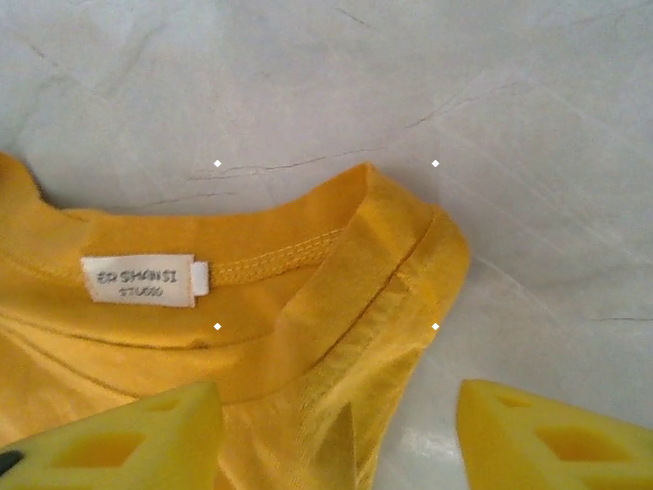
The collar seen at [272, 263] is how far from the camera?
Approximately 13.5 cm
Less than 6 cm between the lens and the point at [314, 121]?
No
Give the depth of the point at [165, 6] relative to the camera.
Approximately 15.3 cm
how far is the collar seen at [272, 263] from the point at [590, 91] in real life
Approximately 9.8 cm
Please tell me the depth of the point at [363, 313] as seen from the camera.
Approximately 11.3 cm
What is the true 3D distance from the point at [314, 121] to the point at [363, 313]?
Approximately 6.3 cm
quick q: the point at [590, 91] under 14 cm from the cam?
Yes
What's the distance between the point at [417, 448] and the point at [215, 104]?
Approximately 13.3 cm
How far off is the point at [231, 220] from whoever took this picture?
Approximately 14.3 cm
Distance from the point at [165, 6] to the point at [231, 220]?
Approximately 8.1 cm
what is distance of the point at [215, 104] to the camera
Approximately 15.0 cm
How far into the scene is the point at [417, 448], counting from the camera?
Approximately 13.9 cm
